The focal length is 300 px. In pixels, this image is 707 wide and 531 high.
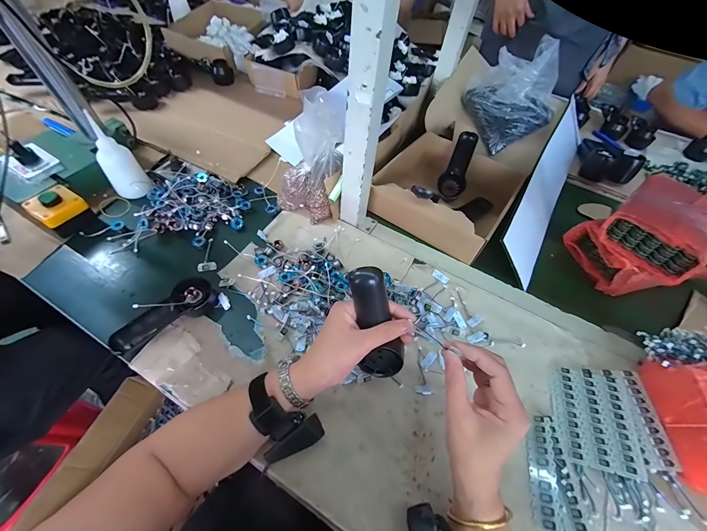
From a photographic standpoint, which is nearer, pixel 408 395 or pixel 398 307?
pixel 398 307

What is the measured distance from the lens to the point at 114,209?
0.602 metres

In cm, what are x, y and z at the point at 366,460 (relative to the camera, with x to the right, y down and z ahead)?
(1.7, 25.3, 38.9)

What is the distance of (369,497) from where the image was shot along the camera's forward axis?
368 mm

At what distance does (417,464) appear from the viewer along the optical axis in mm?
386

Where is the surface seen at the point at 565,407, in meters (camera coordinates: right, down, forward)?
(0.307, 0.205, 0.433)

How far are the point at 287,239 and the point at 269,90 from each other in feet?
1.782

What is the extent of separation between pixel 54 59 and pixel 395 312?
74.1cm

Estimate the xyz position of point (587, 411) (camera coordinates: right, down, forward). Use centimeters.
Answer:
(33.5, 20.9, 42.9)

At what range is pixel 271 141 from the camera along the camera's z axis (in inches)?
28.41

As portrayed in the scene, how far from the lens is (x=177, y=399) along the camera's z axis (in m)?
0.412

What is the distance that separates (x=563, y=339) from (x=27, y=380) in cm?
102.8

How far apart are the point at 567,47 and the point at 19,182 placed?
4.750 ft

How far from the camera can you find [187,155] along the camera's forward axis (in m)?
0.732

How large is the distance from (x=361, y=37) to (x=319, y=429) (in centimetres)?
46.9

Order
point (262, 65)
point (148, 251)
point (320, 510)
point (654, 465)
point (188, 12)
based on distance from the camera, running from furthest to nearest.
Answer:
point (188, 12), point (262, 65), point (148, 251), point (654, 465), point (320, 510)

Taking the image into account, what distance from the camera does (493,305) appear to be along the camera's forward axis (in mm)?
523

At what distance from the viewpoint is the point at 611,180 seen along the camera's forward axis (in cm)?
73.7

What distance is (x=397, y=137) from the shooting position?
0.673 m

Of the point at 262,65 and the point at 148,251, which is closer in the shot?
the point at 148,251

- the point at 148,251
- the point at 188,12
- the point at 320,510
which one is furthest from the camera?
the point at 188,12

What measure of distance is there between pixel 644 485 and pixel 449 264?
0.392 meters

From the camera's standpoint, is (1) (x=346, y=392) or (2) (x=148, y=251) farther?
(2) (x=148, y=251)
